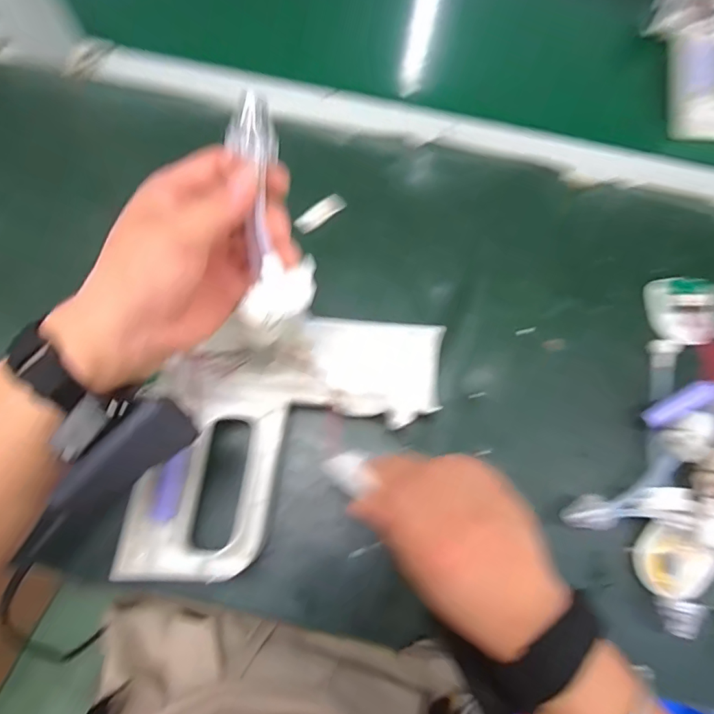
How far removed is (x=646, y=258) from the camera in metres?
0.39

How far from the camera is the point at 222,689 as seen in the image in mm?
347

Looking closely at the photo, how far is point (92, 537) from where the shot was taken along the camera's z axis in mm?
301

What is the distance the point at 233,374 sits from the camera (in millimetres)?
328

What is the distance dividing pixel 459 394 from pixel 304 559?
170mm

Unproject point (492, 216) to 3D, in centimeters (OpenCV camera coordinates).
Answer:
(11.6, -11.8, 38.8)

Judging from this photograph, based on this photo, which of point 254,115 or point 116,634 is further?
point 116,634

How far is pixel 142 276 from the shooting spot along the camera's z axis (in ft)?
0.69

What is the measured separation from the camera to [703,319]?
1.187 feet

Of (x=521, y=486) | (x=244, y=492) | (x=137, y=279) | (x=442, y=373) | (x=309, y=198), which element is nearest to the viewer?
(x=137, y=279)

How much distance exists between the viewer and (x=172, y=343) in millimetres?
244

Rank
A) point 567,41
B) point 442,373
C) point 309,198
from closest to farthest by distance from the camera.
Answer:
point 442,373
point 309,198
point 567,41

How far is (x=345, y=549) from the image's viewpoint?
311 millimetres

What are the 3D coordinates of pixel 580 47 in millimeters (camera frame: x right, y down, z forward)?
(324, -441, 672)

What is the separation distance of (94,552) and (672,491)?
0.41 meters

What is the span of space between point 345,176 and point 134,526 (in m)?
0.32

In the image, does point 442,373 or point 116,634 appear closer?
point 442,373

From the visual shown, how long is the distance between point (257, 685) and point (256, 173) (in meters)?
0.38

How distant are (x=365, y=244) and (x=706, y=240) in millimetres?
305

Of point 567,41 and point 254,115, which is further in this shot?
point 567,41

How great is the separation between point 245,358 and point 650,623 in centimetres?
34.7

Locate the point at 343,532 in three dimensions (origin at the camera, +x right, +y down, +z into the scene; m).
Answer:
(-0.009, 0.128, 0.314)

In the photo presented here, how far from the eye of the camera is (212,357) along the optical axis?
32.3cm
